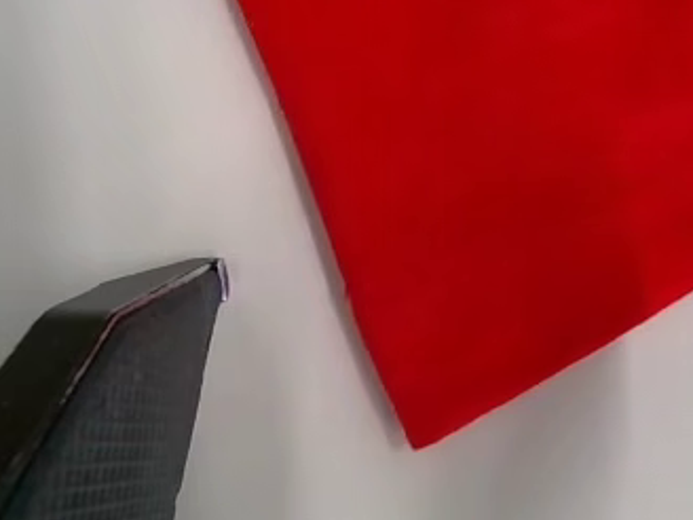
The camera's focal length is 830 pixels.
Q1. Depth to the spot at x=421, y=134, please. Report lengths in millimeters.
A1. Approximately 115 millimeters.

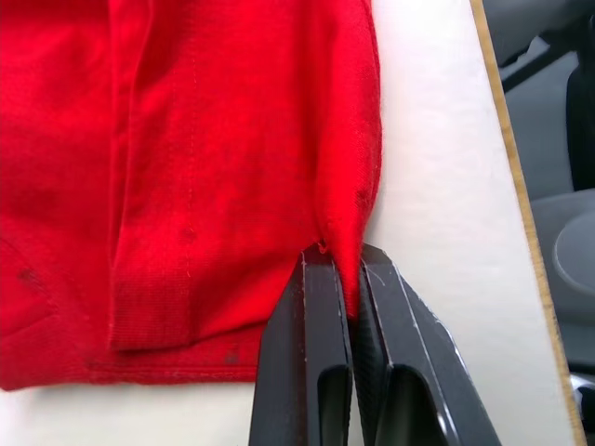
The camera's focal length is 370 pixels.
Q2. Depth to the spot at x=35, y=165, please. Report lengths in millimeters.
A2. Approximately 112 millimeters.

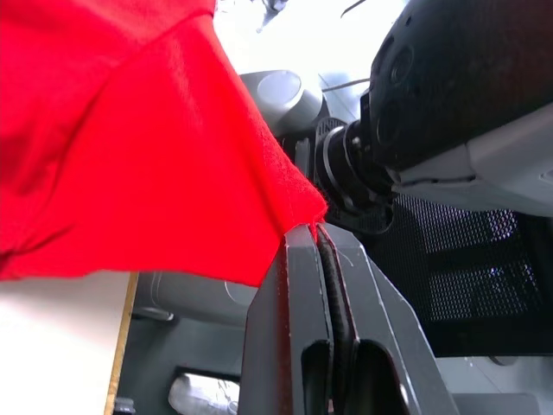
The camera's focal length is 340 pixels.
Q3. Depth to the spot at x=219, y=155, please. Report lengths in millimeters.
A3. Approximately 123 millimeters.

